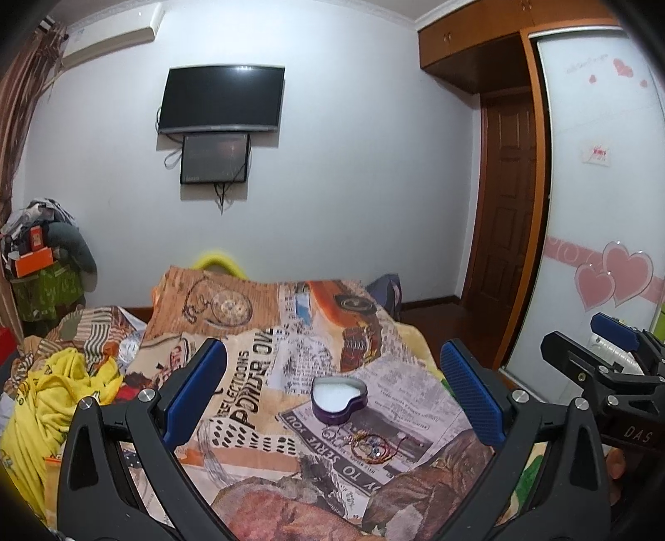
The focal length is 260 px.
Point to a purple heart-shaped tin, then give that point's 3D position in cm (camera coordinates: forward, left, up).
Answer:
[339,399], at (39.8, -1.1, -21.9)

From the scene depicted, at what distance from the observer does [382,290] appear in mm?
1667

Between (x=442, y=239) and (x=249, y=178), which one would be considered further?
(x=442, y=239)

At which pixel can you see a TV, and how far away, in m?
(222, 100), 1.109 m

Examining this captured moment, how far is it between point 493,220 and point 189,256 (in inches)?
88.92

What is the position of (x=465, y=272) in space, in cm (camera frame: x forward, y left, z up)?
(213.9, -122.3, -1.9)

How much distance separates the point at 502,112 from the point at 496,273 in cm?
137.4

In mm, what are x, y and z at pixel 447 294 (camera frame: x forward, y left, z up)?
(2250, -1087, -224)

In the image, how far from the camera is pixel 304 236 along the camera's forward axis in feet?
5.237

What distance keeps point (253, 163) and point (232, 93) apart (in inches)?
18.09

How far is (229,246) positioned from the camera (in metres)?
1.452

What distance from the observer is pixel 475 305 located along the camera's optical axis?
79.31 inches

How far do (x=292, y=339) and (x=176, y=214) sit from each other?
1205 mm

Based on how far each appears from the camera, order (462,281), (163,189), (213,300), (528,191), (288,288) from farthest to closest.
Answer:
1. (462,281)
2. (528,191)
3. (163,189)
4. (288,288)
5. (213,300)

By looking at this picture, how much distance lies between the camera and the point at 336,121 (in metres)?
1.438

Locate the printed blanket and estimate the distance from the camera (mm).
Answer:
[257, 375], 429 mm

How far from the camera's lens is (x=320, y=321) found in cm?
77.3

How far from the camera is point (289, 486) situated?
21.2 cm

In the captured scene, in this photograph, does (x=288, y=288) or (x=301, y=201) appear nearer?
(x=288, y=288)

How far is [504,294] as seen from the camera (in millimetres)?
1714
